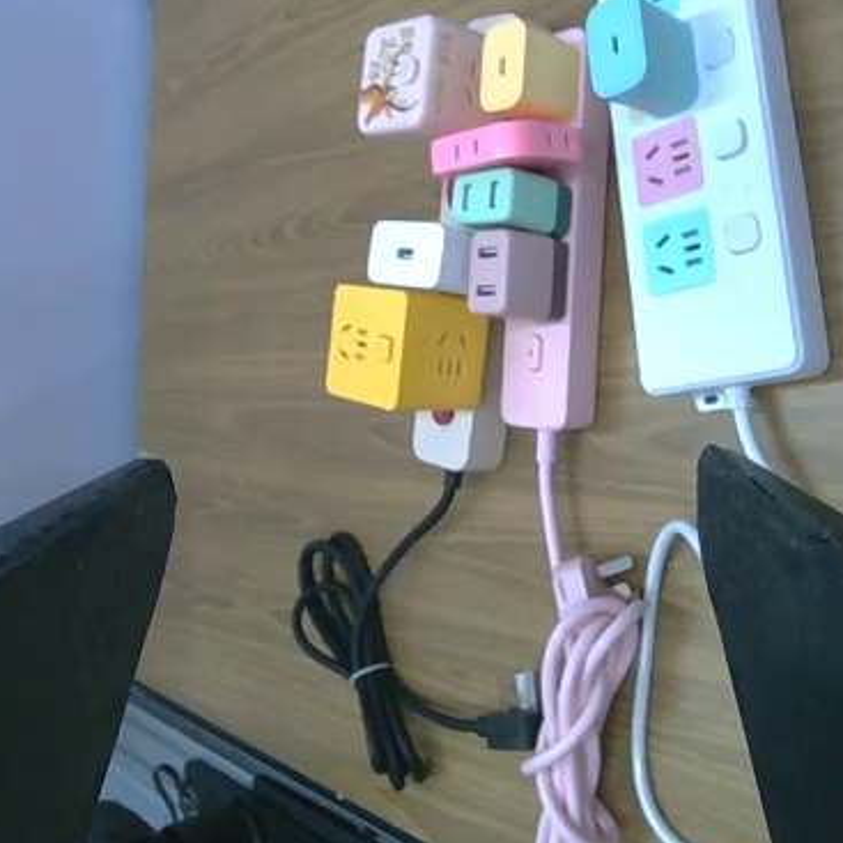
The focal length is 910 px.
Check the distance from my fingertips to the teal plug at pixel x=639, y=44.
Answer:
273 mm
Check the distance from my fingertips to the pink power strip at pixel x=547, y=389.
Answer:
310 mm
